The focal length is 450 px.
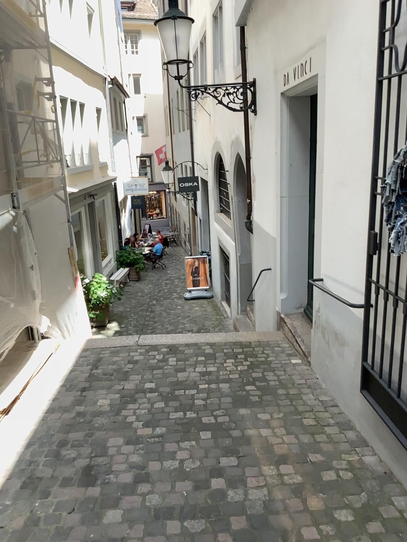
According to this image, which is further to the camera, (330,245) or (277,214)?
(277,214)

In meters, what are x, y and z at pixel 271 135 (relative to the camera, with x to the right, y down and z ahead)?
(0.73, -1.47, 4.96)

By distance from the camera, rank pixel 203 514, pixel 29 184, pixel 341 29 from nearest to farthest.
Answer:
1. pixel 203 514
2. pixel 341 29
3. pixel 29 184

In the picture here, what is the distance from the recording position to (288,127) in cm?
469

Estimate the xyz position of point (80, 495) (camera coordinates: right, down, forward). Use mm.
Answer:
(-641, 1172, 2344)

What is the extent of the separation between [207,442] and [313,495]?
30.0 inches

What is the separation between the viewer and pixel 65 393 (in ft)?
12.0

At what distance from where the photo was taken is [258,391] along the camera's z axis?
354 cm

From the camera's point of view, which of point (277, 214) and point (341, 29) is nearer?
point (341, 29)

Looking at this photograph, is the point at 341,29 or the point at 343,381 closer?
the point at 341,29

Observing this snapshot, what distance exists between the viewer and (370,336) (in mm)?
2527

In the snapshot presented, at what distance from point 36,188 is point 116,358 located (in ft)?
6.75

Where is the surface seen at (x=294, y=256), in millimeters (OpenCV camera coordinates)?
(988, -145, 4953)

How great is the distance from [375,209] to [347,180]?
0.54 m

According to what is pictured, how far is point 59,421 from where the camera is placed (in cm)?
318

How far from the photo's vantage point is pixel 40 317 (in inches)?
183

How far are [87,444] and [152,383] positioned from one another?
101 cm

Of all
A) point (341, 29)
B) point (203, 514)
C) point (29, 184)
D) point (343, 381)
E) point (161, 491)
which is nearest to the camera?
point (203, 514)

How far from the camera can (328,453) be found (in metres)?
2.63

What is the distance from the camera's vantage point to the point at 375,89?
228 cm

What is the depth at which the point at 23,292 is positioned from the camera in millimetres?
4465

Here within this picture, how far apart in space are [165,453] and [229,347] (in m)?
2.06

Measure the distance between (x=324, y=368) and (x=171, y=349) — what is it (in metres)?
1.68
